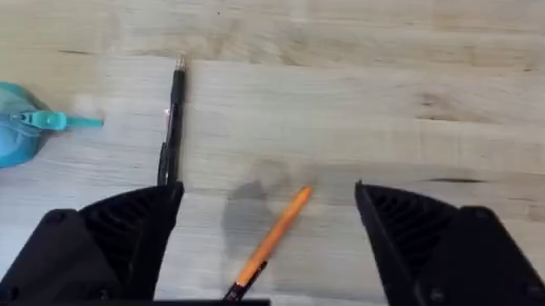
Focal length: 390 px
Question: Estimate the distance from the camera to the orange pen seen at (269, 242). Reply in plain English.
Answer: 36.7 cm.

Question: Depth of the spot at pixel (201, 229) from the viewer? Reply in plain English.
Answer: Around 37.7 cm.

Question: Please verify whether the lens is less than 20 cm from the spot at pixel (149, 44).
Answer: No.

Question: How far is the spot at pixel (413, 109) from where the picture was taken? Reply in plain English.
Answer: Looks like 38.4 cm.

